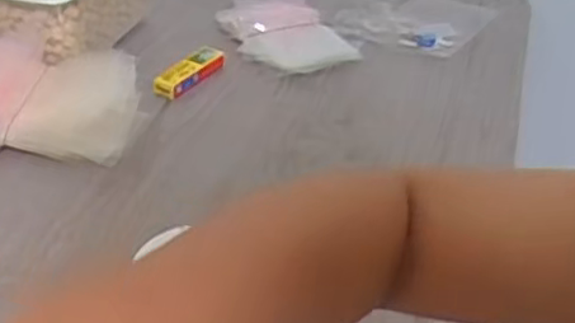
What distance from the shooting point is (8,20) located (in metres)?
0.73

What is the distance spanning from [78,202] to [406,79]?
1.243ft

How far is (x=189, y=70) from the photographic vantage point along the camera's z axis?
763mm

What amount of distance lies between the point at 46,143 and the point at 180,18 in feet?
1.06

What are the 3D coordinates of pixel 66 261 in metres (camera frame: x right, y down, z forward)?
(-0.153, 0.069, 0.541)

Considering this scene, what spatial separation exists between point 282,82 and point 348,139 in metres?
0.10

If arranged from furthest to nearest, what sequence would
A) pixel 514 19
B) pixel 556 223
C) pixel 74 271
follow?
pixel 514 19, pixel 74 271, pixel 556 223

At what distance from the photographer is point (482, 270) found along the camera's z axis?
13.26 inches

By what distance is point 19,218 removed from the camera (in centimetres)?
57.8

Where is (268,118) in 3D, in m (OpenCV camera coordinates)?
(-0.018, -0.040, 0.729)

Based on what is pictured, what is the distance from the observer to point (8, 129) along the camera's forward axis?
0.65 metres

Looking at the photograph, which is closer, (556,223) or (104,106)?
(556,223)

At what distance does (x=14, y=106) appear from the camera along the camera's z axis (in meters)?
0.66

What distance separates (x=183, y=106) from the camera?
73.6 cm

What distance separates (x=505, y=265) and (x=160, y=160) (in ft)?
1.29

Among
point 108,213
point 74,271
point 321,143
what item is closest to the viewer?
point 74,271

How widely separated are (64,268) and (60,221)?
0.180ft

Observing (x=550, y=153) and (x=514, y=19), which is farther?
(x=550, y=153)

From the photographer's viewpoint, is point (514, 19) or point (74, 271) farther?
point (514, 19)

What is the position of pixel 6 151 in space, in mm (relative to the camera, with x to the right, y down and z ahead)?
(-233, -8, 641)

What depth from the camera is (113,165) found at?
64.6cm

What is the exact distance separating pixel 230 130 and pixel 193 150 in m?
0.05

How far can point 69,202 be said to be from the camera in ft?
1.96
